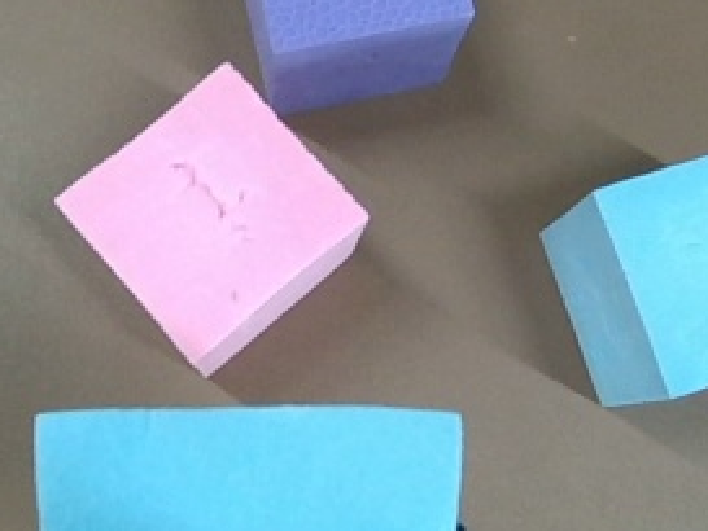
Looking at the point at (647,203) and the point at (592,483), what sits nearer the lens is the point at (647,203).
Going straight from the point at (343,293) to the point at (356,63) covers 8 cm.
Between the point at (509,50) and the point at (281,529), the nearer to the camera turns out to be the point at (281,529).
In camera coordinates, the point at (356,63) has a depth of 31 cm.
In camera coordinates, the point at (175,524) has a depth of 14 cm.
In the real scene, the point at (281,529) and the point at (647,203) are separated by 18 cm, point to point.
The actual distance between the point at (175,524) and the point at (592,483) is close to 22 cm.
